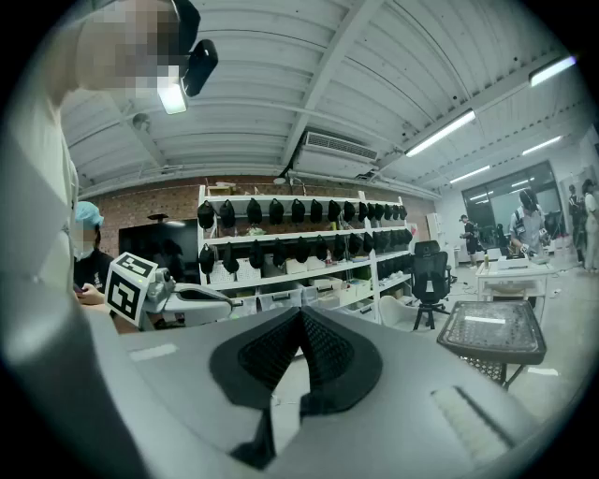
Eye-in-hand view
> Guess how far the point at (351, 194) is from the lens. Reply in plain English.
Along the camera's viewing axis, the point at (351, 194) is 263.9 cm out.
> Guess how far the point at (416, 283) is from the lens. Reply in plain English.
Along the camera's viewing axis, the point at (416, 283) is 156.9 cm out.
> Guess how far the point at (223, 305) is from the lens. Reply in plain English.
Along the camera's viewing axis, the point at (223, 305) is 18.2 cm out.
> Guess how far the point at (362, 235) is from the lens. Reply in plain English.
Along the camera's viewing axis, the point at (362, 235) is 178.5 cm out.
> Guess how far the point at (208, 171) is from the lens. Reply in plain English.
Along the camera's viewing axis, the point at (208, 171) is 174.3 cm out.
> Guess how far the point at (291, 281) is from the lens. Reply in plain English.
Along the camera's viewing axis, the point at (291, 281) is 165.6 cm out.
